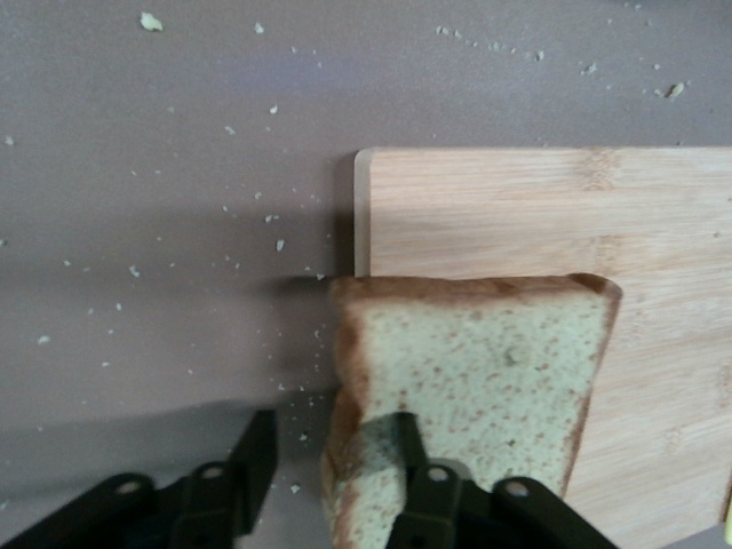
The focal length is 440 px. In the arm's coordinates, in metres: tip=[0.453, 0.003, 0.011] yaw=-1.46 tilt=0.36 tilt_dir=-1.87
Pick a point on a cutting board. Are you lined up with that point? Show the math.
Cutting board: pixel (515, 205)
Where the gripper would land: (339, 437)
Gap right in the picture ~ 0.072 m
Gap up in the picture ~ 0.083 m
Picture right, in the arm's axes = (cos(yaw), sin(yaw)) = (cos(-1.46), sin(-1.46)) = (0.111, -0.994)
Picture up, in the arm's axes = (-sin(yaw), cos(yaw)) = (0.994, 0.111)
Move = gap right * picture right + gap up * picture up = 0.072 * (0.111, -0.994) + 0.083 * (0.994, 0.111) = (0.090, -0.062) m
New position = tip + move = (0.453, 0.003) + (0.090, -0.062) = (0.543, -0.059) m
Distance to move = sqrt(0.090**2 + (-0.062)**2) = 0.109 m
Lined up (within 0.02 m)? 0.109 >= 0.02, so no
